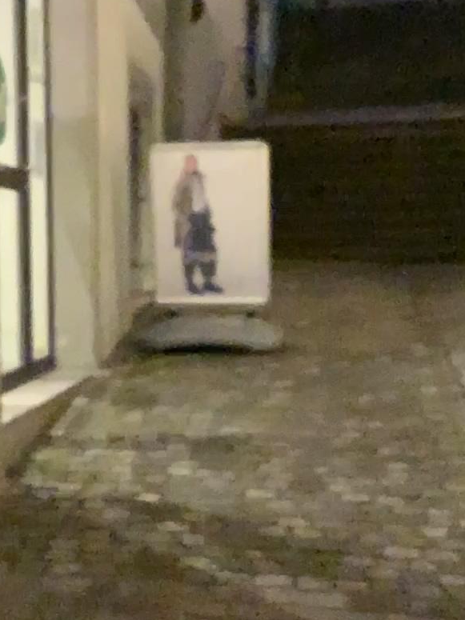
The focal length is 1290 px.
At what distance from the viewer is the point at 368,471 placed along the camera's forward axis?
15.1 feet

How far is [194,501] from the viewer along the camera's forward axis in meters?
4.21

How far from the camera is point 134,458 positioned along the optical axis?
15.4 ft

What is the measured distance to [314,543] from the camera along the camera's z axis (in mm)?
3825
